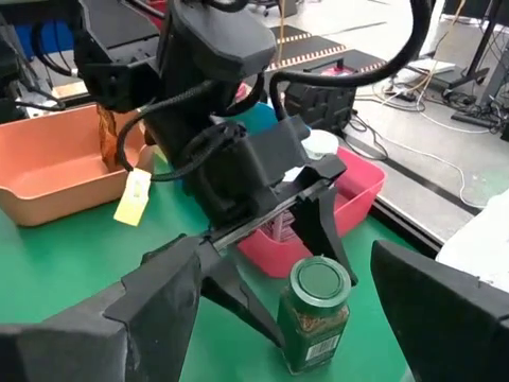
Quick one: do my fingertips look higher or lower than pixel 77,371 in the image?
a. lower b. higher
b
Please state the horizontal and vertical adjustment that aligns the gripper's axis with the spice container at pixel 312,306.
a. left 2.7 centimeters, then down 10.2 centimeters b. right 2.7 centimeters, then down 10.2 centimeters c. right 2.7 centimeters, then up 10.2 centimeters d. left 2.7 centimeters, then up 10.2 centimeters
b
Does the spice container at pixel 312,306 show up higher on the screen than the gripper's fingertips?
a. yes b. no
b
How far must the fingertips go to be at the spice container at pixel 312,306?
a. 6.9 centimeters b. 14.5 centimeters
b
